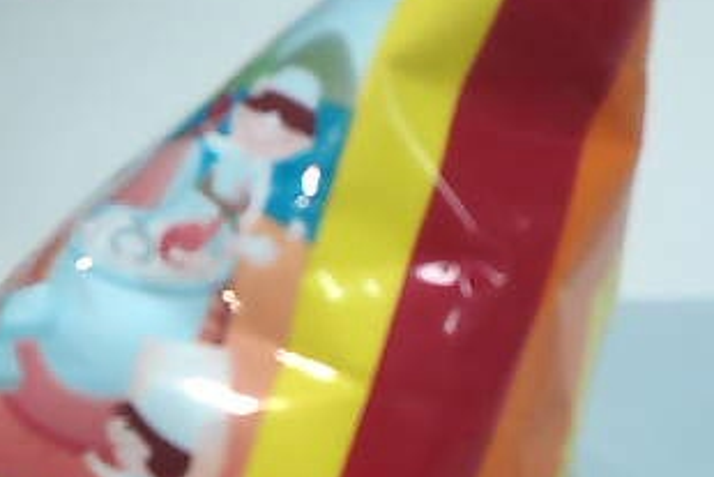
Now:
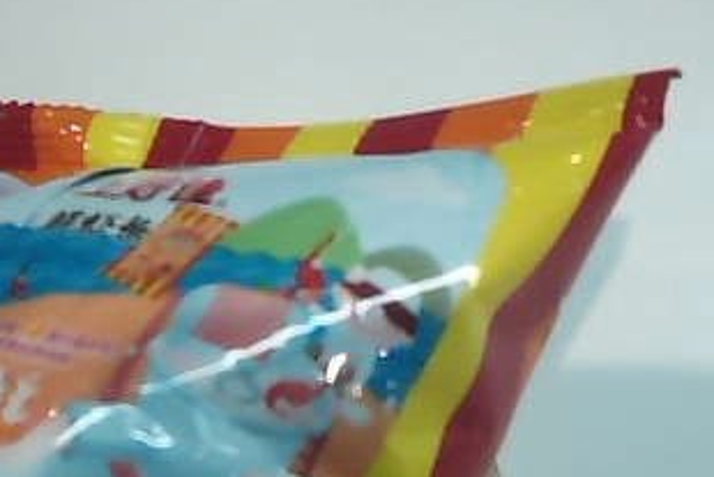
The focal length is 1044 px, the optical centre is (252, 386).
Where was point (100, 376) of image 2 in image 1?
moved
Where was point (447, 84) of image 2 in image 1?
hidden
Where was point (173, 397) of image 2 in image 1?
moved
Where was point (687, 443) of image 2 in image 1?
out of view
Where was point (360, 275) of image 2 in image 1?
moved
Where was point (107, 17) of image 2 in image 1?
hidden
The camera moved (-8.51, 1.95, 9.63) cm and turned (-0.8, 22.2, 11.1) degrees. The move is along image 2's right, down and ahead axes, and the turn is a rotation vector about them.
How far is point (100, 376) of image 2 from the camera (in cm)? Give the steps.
Match in image 1: it moved, so can't triangulate
Estimated depth ~ 11.3 cm
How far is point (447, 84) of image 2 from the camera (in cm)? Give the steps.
Match in image 1: hidden, so can't triangulate
Estimated depth ~ 22.3 cm
